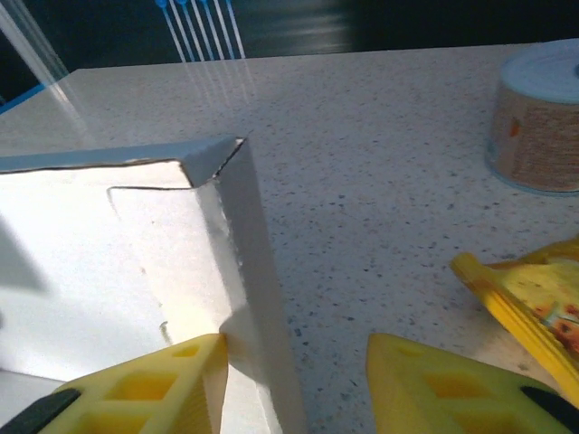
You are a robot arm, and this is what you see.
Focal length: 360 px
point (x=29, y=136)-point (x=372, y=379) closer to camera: Point (x=372, y=379)
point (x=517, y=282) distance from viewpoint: 5.7 inches
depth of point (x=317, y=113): 13.6 inches
